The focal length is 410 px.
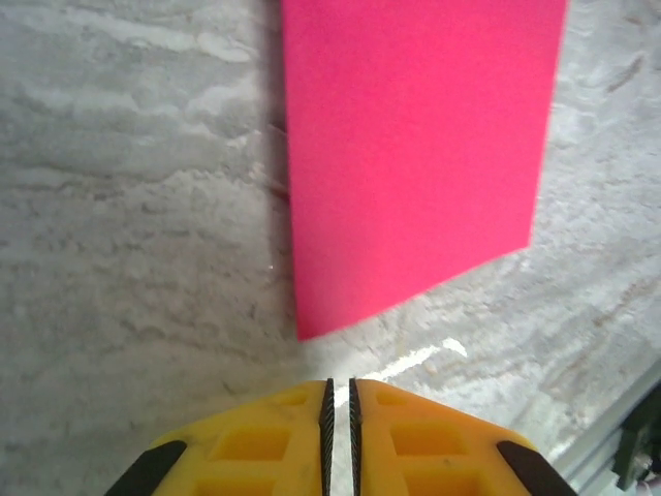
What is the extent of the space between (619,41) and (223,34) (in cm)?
13.9

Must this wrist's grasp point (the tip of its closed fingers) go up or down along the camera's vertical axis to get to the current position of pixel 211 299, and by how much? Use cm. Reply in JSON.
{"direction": "up", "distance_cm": 2.5}

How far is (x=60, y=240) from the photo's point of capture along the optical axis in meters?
0.062

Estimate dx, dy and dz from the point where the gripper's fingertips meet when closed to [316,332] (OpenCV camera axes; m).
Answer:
(-0.006, -0.015, 0.003)

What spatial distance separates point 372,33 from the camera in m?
0.081

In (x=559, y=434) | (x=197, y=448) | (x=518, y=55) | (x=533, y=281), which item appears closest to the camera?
(x=197, y=448)

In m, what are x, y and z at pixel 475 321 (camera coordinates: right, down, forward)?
(0.047, 0.024, 0.135)

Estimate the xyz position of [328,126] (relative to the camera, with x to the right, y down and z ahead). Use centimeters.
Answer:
(-0.1, -2.5, 8.2)

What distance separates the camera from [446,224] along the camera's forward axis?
0.111 m

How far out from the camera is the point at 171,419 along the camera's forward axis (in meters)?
0.081

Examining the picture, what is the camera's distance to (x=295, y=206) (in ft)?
0.273

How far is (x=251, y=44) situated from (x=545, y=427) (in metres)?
0.215

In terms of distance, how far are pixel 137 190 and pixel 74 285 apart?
0.018m

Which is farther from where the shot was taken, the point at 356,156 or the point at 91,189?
the point at 356,156

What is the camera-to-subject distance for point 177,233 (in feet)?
0.234

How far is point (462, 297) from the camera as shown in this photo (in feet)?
0.415

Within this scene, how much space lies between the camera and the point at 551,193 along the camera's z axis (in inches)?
5.49

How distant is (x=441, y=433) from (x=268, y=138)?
0.061 meters

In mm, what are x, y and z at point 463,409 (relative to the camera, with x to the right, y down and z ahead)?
(46, 59, 147)

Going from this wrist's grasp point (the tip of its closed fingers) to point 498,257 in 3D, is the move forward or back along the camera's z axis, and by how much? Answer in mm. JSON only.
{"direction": "forward", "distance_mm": 38}

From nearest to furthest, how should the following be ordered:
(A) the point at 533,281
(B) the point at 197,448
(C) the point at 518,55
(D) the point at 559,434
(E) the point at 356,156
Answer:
1. (B) the point at 197,448
2. (E) the point at 356,156
3. (C) the point at 518,55
4. (A) the point at 533,281
5. (D) the point at 559,434

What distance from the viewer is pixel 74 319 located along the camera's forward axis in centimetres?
6.6

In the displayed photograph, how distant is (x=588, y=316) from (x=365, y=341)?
13.9cm

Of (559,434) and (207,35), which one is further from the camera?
(559,434)

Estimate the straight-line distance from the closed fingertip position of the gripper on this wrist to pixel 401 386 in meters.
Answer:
0.035

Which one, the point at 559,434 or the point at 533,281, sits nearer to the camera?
the point at 533,281

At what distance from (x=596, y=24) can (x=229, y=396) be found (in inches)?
5.97
